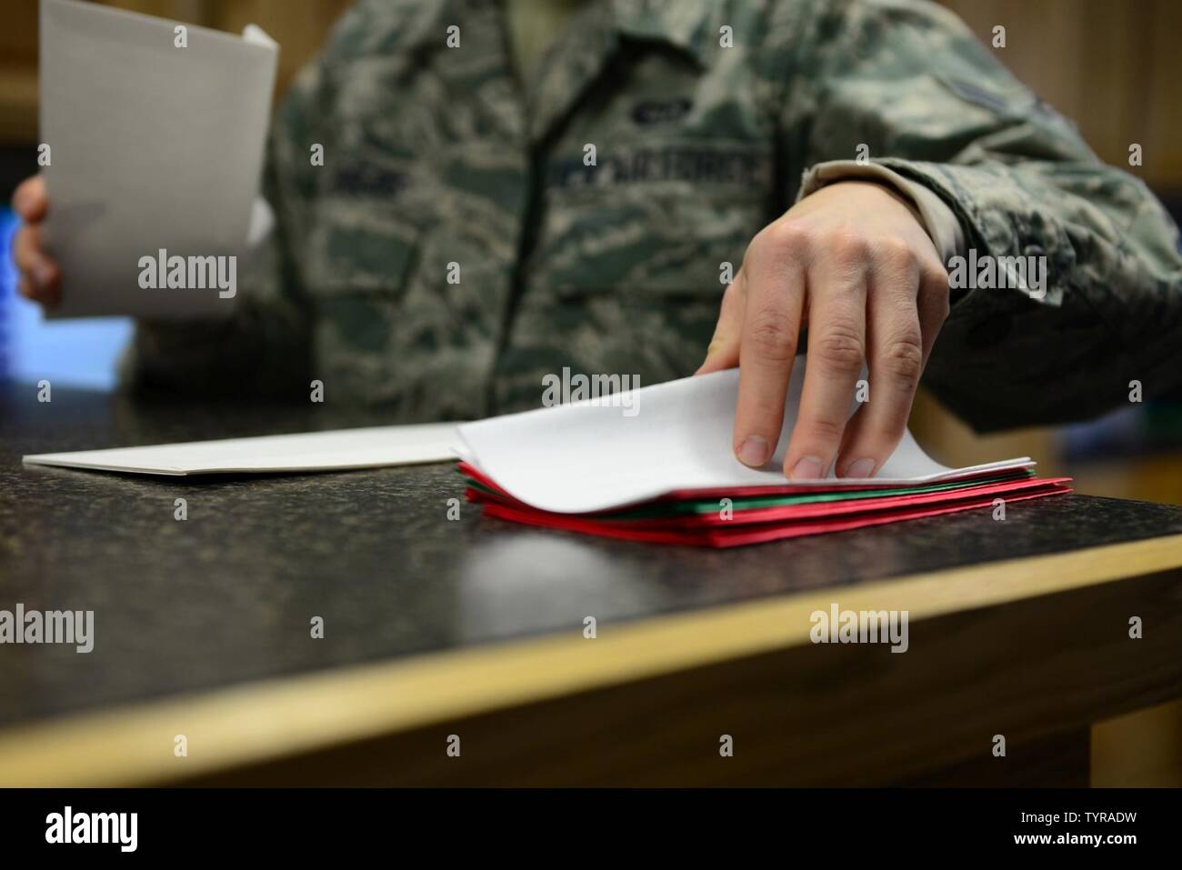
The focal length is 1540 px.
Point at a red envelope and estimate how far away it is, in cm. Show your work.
Position in the image: (778, 526)
Opposite edges: (485, 512), (1066, 488)
Span in pixels = sqrt((1066 - 485)^2 + (512 - 488)^2) = 581 px
Physical span: about 20.0 cm
Distance from the camera = focal length * physical span / span in pixels = 1540 * 20.0 / 581 = 53.0 cm
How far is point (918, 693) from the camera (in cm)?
45.8
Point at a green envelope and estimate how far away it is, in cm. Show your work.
Position in the image: (781, 501)
Opposite edges: (474, 487), (1032, 473)
Span in pixels = sqrt((1032 - 474)^2 + (487 - 473)^2) = 558 px
Physical span: about 18.6 cm
Distance from the camera = focal length * physical span / span in pixels = 1540 * 18.6 / 558 = 51.3 cm
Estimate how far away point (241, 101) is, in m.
0.85
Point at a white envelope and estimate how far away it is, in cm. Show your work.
Position in the image: (657, 447)
Opposite edges: (464, 447), (1031, 461)
Span in pixels = sqrt((1031 - 464)^2 + (461 - 447)^2) = 567 px
Physical span: about 21.1 cm
Distance from the camera = focal length * physical span / span in pixels = 1540 * 21.1 / 567 = 57.3 cm
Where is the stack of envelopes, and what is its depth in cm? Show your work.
Position in the image: (700, 473)
Opposite edges: (464, 459), (1064, 492)
Span in pixels = sqrt((1064 - 464)^2 + (492 - 459)^2) = 601 px
Physical span: about 21.9 cm
Distance from the camera = focal length * physical span / span in pixels = 1540 * 21.9 / 601 = 56.1 cm
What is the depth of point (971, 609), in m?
0.46
